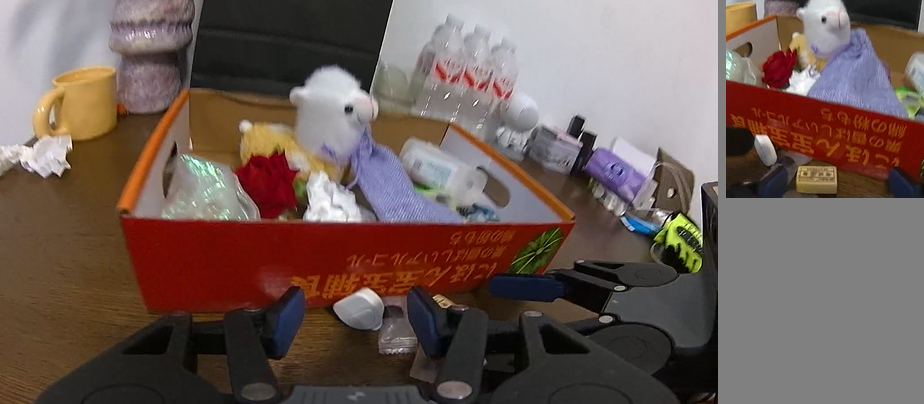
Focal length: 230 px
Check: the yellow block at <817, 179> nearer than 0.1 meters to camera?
No.
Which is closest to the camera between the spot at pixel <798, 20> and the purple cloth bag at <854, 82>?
The purple cloth bag at <854, 82>.
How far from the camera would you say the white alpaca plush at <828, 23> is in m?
About 0.236 meters.
